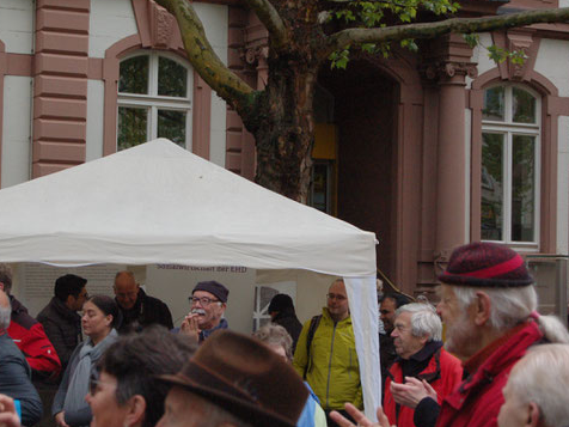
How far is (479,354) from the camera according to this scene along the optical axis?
355 centimetres

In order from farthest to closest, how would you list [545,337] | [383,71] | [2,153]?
[383,71], [2,153], [545,337]

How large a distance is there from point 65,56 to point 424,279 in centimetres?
684

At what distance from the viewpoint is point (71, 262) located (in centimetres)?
777

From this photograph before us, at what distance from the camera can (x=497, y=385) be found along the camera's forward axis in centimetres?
335

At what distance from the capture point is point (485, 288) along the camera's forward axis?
354 centimetres

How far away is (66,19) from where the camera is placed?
15.7 m

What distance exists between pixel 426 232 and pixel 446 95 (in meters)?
2.26

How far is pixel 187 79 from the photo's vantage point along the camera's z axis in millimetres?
16890

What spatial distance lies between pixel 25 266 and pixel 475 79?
34.3 ft

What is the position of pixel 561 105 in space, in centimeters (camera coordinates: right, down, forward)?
(484, -189, 1967)

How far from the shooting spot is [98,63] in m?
16.0

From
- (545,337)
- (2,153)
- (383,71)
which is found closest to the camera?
(545,337)

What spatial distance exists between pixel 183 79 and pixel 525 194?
669 cm

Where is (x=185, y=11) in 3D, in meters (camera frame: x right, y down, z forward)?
(-0.95, -1.95, 10.68)

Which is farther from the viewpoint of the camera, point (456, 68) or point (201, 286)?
point (456, 68)

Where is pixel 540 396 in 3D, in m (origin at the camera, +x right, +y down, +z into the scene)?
(0.65, 0.46, 2.85)

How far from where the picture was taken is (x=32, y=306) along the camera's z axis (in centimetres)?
1053

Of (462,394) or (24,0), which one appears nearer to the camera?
(462,394)

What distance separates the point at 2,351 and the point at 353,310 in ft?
9.94

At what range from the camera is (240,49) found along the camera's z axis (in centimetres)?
1686

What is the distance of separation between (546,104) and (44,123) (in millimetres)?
8965

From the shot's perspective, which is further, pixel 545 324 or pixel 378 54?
pixel 378 54
